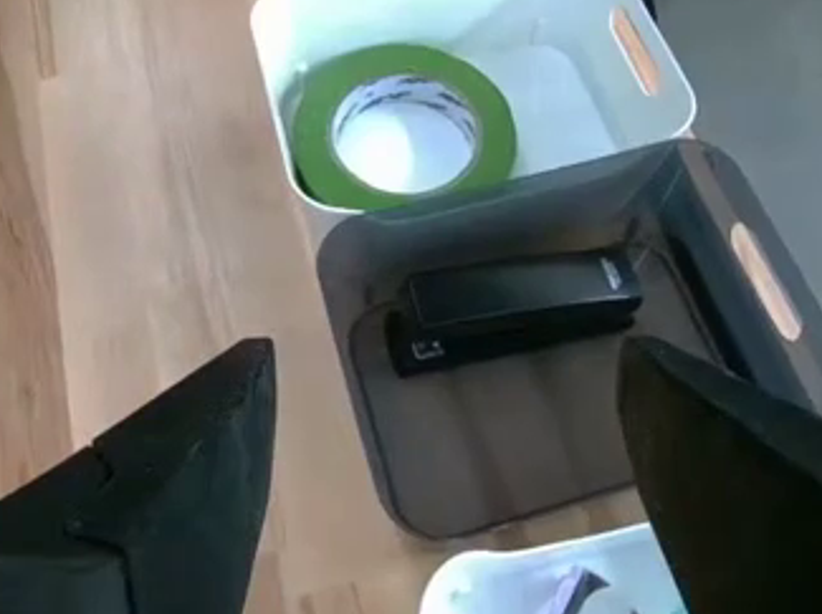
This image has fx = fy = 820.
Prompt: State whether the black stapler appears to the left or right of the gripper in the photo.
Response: right

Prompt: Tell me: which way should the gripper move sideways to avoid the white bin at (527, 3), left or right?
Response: left

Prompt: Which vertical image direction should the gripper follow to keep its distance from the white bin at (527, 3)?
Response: down

